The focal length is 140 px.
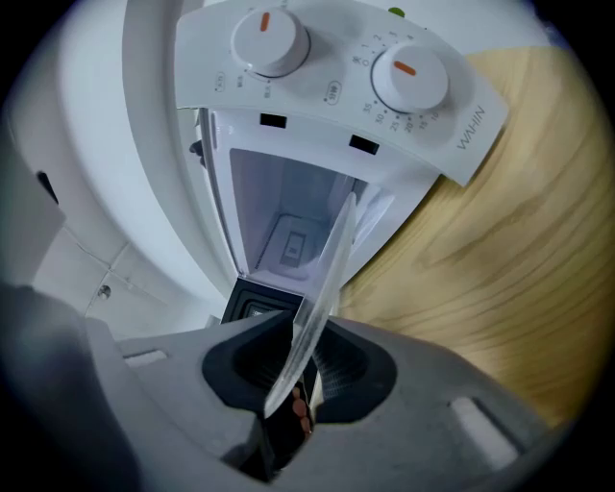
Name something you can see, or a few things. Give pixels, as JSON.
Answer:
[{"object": "turntable plate", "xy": [322, 288]}]

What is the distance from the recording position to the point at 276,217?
458mm

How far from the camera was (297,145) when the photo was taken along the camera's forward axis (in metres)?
0.115

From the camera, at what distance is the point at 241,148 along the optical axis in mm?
121

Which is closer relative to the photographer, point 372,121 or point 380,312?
point 372,121

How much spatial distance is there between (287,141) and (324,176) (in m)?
0.298

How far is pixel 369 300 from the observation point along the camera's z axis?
217 millimetres

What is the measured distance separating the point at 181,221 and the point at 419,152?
91.5cm

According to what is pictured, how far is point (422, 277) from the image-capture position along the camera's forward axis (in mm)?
131

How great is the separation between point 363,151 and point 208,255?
46.35 inches

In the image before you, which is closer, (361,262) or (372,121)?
(372,121)

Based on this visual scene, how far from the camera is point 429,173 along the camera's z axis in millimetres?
107

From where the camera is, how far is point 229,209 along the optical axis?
186mm

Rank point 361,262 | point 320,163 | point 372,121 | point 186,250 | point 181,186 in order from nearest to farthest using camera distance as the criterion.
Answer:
point 372,121
point 320,163
point 361,262
point 181,186
point 186,250

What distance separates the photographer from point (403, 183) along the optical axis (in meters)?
0.121

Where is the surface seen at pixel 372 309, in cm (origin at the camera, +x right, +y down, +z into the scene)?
(10.2, 10.3, 20.4)

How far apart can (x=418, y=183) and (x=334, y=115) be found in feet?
0.330

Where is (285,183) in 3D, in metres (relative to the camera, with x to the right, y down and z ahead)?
(-0.062, -0.183, 0.413)
